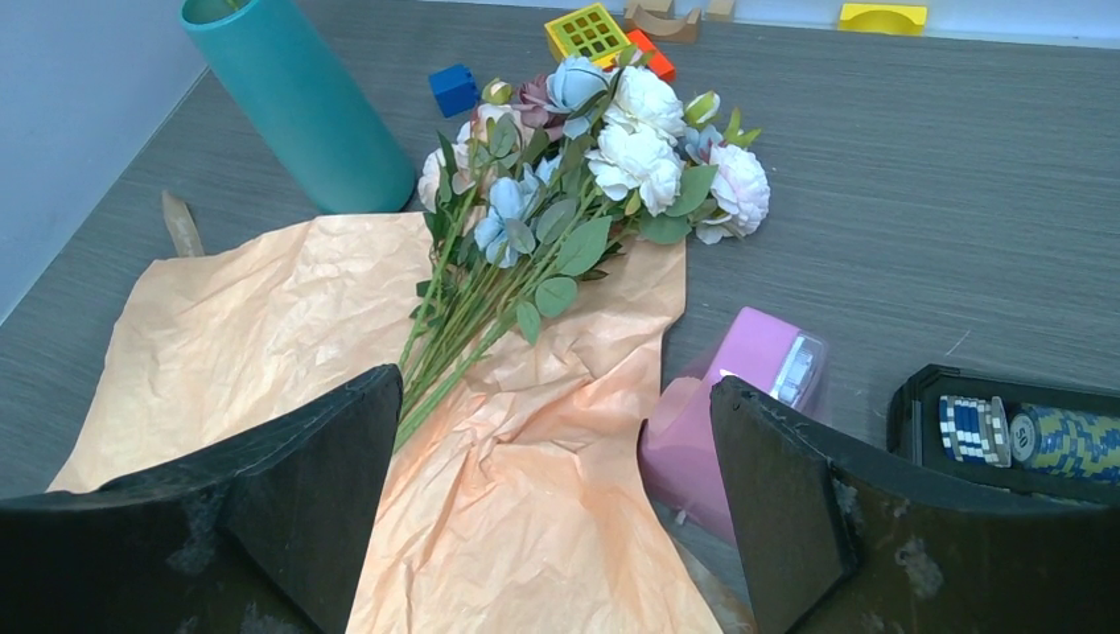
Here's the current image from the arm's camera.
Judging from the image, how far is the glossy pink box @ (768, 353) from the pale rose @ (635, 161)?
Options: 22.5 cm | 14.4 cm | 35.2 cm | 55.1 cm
22.5 cm
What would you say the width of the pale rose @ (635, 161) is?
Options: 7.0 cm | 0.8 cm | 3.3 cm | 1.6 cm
7.0 cm
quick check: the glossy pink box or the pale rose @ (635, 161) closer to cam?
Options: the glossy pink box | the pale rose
the glossy pink box
